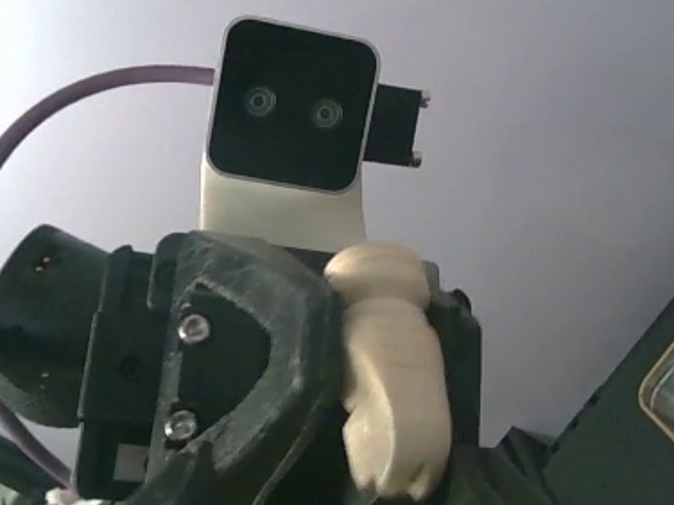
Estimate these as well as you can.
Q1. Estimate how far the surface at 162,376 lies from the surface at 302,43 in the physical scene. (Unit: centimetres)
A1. 9.1 cm

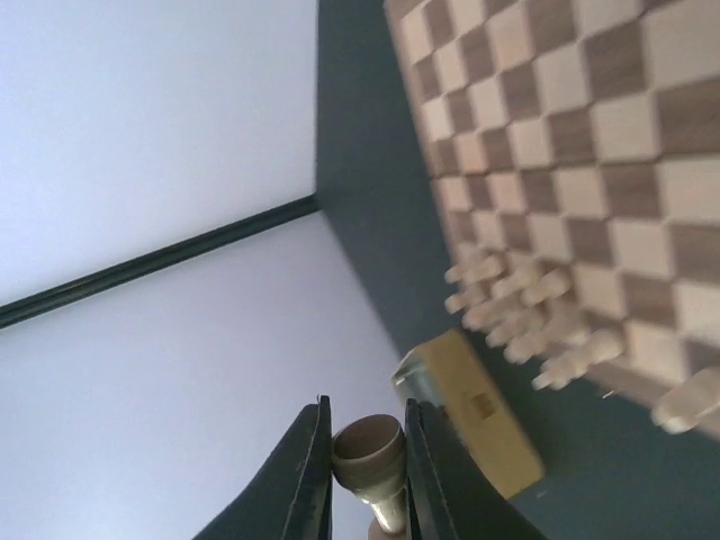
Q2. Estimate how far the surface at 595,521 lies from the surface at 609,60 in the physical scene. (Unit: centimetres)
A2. 38.9 cm

